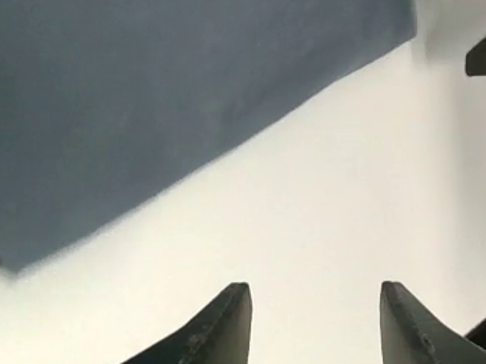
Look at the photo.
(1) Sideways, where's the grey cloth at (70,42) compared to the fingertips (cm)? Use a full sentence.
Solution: Measured left/right from the fingertips, the grey cloth at (70,42) sits 8.7 centimeters to the left.
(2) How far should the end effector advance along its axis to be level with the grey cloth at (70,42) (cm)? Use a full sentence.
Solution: Along where the gripper points, the separation between its tips and the grey cloth at (70,42) is 9.7 centimeters.
